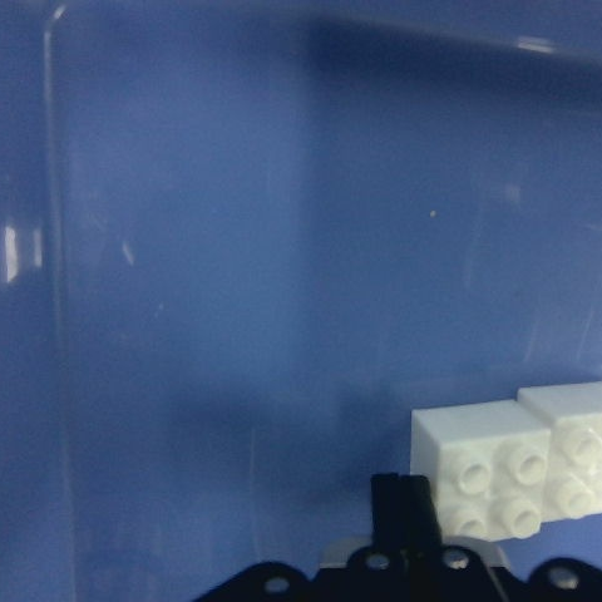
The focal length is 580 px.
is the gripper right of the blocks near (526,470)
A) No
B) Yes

A) No

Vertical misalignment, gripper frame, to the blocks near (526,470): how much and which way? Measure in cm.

Up 1.4 cm

